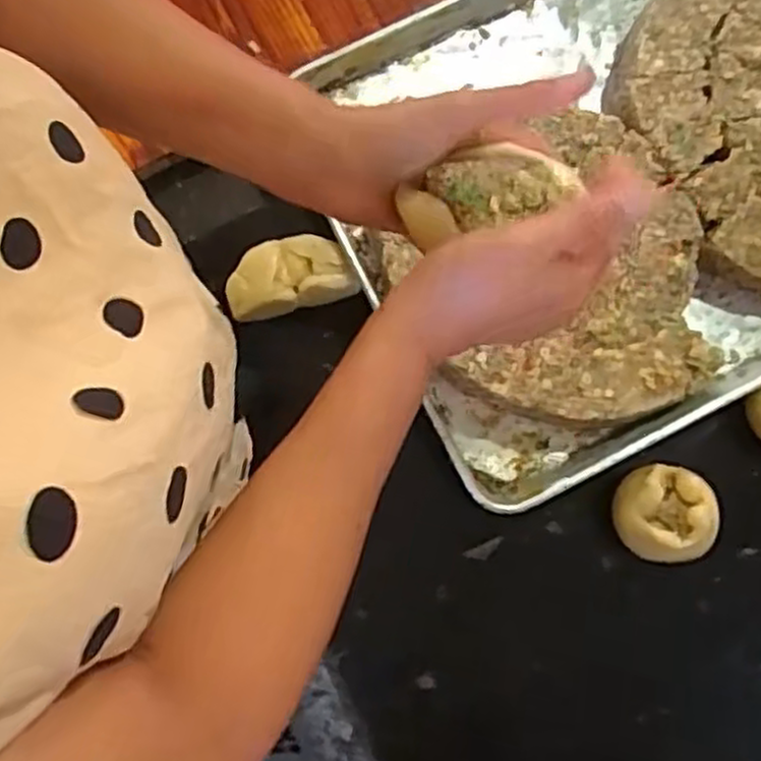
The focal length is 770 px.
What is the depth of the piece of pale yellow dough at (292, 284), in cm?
64.7
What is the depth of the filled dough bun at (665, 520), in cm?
60.8
